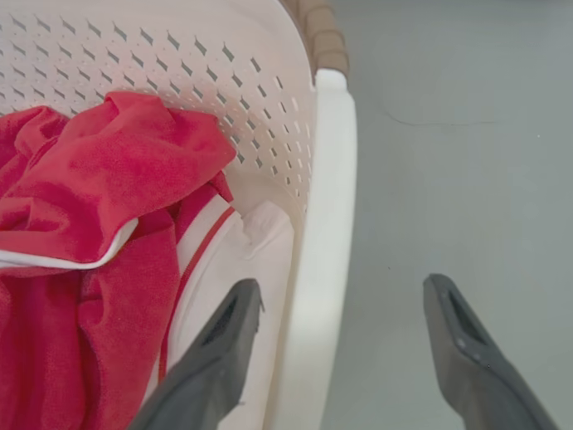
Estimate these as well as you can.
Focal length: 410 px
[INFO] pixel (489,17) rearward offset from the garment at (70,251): 11.9 cm.
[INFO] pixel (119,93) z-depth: 21.2 cm.
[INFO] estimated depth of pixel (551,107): 25.8 cm.
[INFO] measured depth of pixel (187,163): 19.0 cm.
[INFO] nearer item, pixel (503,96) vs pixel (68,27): Pixel (68,27).
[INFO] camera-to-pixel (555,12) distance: 28.2 cm.
